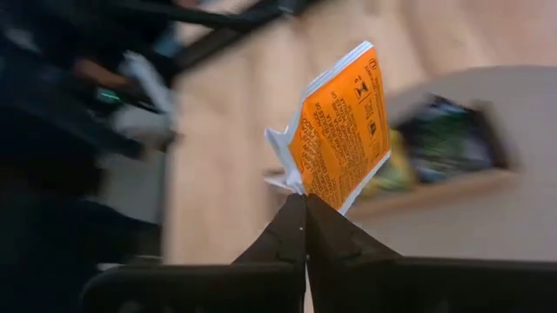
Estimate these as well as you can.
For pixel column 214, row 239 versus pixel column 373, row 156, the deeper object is pixel column 214, row 239.
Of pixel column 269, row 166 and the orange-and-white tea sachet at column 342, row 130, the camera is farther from pixel column 269, row 166.
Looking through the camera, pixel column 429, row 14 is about 38.3 centimeters away.
